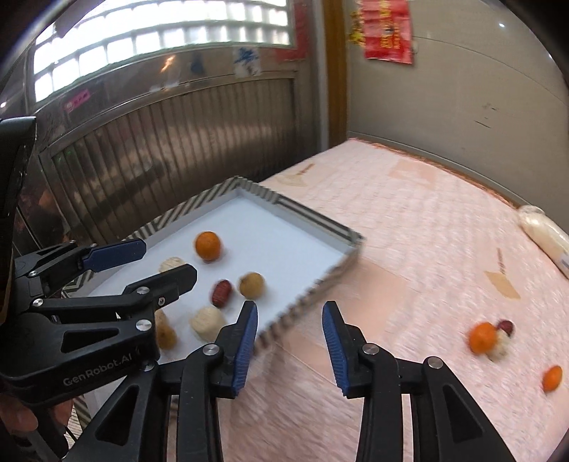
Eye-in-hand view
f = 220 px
the point at (424, 312) range from camera (inches): 7.1
the point at (370, 207) range from camera (inches): 12.2
the point at (119, 225) range from camera (inches): 12.9
